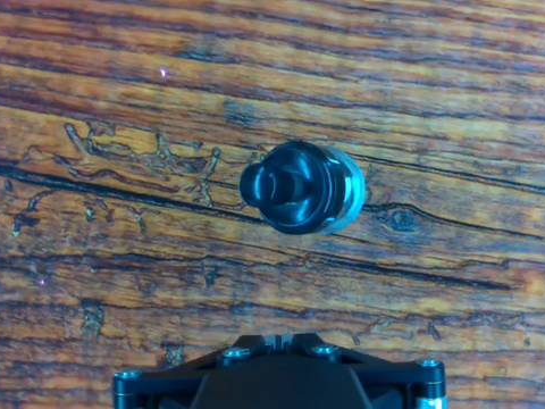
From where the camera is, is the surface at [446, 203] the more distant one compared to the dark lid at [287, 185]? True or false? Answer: true
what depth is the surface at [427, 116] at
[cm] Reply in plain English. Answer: From the lens, the surface at [427, 116] is about 46.8 cm away.
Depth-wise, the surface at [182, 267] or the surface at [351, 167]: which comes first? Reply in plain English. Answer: When the surface at [182, 267] and the surface at [351, 167] are compared by distance to the camera, the closer is the surface at [351, 167].
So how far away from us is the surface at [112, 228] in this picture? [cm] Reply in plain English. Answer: The z-distance from the camera to the surface at [112, 228] is 45.7 cm.
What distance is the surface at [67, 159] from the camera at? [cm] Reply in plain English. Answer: The surface at [67, 159] has a depth from the camera of 45.7 cm.
